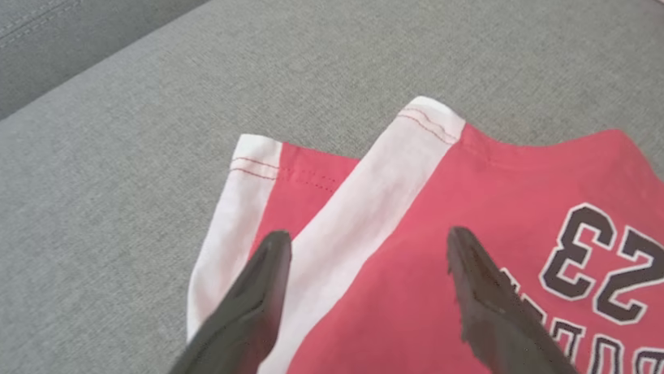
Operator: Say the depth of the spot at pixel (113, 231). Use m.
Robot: ~0.181 meters
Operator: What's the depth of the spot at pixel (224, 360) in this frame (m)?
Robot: ~0.069 meters
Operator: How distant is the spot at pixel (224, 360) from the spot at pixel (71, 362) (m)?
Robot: ~0.123 meters
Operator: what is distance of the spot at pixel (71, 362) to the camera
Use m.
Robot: ~0.154 meters
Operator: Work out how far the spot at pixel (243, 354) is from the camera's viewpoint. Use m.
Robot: ~0.073 meters
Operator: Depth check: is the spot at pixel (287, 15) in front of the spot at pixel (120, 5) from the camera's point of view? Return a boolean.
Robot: True
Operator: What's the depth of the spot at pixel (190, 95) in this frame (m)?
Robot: ~0.220 meters
